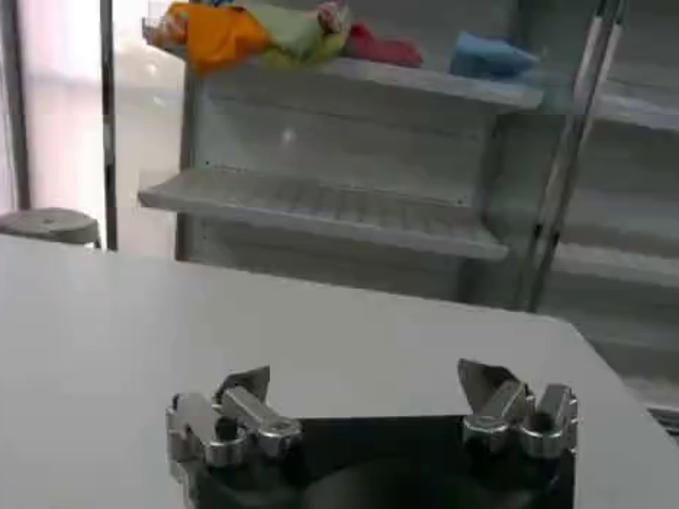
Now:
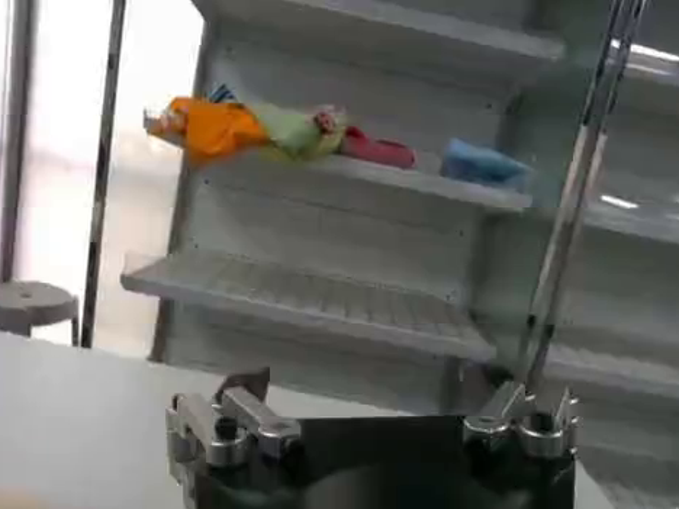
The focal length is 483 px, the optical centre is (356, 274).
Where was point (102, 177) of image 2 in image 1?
[109, 93]
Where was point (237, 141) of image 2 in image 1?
[239, 46]
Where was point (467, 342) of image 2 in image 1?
[480, 244]
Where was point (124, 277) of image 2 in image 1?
[140, 195]
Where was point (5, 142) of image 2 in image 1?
[3, 66]
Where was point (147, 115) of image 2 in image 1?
[145, 23]
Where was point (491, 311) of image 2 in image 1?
[502, 212]
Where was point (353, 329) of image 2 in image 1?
[366, 235]
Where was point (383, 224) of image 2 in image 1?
[393, 130]
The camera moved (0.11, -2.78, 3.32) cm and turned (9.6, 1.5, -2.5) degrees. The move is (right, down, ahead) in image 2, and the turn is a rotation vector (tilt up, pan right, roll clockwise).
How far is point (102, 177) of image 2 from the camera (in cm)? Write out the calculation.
In image 1: (109, 93)
Lens distortion: small
Without the rotation = (109, 93) rotated by (-9.6, -1.5, 2.5) degrees = (111, 169)
Shift in x = 111 - 102 = 9 px, too small to triangulate
Depth ~ 97.5 cm
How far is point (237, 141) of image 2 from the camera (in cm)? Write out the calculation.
In image 1: (239, 46)
Lens distortion: small
Without the rotation = (239, 46) rotated by (-9.6, -1.5, 2.5) degrees = (241, 133)
Shift in y = 133 - 141 = -8 px, too small to triangulate
Depth ~ 102.9 cm
